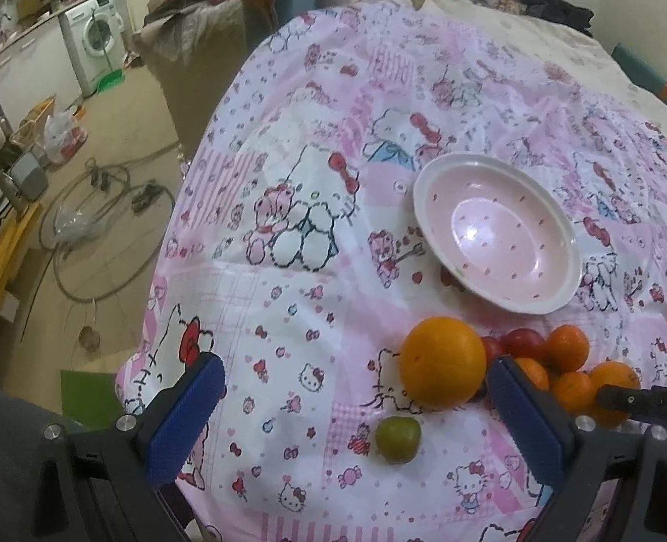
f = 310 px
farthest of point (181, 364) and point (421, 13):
point (421, 13)
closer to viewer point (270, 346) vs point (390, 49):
point (270, 346)
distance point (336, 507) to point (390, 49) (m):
0.637
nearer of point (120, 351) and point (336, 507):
point (336, 507)
